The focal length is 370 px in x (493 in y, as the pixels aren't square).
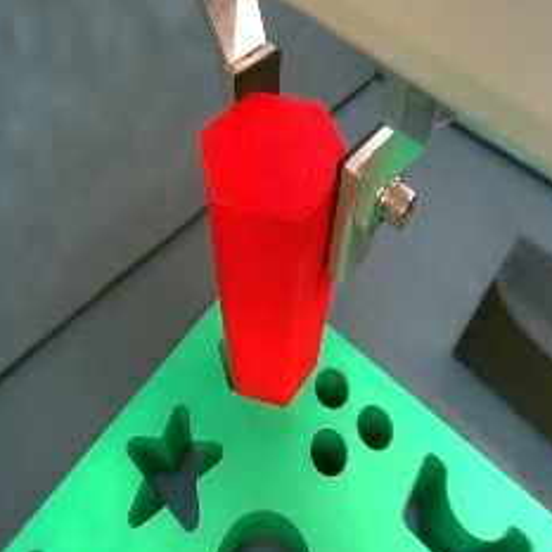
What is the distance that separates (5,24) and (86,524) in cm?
28.2

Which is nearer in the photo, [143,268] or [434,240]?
[143,268]

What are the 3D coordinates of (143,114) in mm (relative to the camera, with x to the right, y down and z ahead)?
(-122, -112, 342)

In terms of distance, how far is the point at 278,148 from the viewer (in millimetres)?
119

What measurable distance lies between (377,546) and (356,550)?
0.012m

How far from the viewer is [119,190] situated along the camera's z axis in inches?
12.99

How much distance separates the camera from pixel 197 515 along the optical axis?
238 mm

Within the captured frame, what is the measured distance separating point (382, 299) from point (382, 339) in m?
0.033

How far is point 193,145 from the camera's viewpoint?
37.2 cm

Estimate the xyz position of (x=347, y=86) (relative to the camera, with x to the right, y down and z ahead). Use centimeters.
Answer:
(9.4, -18.8, 49.4)

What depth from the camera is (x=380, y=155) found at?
0.352ft

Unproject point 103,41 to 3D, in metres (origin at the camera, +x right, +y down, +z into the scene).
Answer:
(-0.151, -0.154, 0.322)

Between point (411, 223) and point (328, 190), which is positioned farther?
point (411, 223)

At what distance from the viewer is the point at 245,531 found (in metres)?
0.212

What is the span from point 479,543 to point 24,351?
0.330m

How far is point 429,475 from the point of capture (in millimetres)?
227

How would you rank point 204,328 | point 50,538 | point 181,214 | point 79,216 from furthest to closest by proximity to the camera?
point 181,214 → point 79,216 → point 204,328 → point 50,538

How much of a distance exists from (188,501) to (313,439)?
9.1cm

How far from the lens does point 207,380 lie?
237 mm

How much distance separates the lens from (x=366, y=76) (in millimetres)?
513

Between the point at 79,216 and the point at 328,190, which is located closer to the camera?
the point at 328,190

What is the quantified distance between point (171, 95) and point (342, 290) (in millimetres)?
214

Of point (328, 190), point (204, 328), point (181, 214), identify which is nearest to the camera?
point (328, 190)
